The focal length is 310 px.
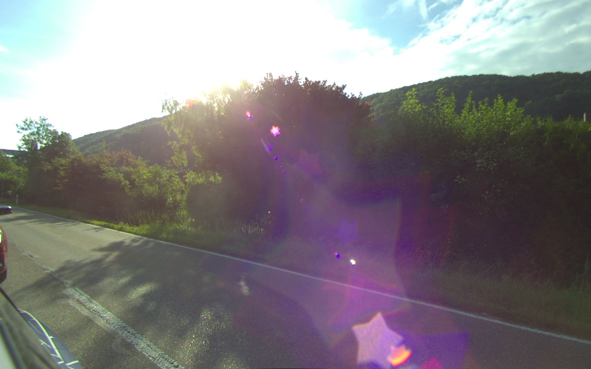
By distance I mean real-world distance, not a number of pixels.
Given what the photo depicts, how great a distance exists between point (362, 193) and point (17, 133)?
58.5 metres

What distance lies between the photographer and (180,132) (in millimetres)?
17668

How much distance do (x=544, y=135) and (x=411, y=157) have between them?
2901 millimetres

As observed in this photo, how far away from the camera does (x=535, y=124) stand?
7362 mm

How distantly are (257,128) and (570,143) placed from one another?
887 cm

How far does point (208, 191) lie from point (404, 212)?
9665 mm

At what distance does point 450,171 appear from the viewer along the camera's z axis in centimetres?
788

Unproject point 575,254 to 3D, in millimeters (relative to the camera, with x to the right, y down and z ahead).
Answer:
(6200, 1513, 6689)

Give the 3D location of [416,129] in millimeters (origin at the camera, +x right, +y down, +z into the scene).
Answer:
(3418, -1419, 8367)

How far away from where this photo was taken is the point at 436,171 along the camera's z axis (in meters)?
8.00

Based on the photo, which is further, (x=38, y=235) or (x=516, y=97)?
(x=38, y=235)

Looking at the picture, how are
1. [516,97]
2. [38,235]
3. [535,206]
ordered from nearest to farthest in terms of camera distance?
[535,206] → [516,97] → [38,235]

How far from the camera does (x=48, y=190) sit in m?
36.2

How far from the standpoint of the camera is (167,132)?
20.3m

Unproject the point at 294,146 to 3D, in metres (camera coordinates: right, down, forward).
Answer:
(0.13, -1.36, 11.67)

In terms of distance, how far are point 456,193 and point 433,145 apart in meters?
1.37

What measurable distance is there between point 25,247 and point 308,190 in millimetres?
8235

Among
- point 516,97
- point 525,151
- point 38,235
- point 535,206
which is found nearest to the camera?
point 525,151

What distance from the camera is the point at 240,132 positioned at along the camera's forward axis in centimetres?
1237

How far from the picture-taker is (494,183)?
732 cm

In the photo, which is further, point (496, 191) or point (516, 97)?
point (516, 97)

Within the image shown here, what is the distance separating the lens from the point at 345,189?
1027 centimetres

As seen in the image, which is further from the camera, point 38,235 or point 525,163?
point 38,235
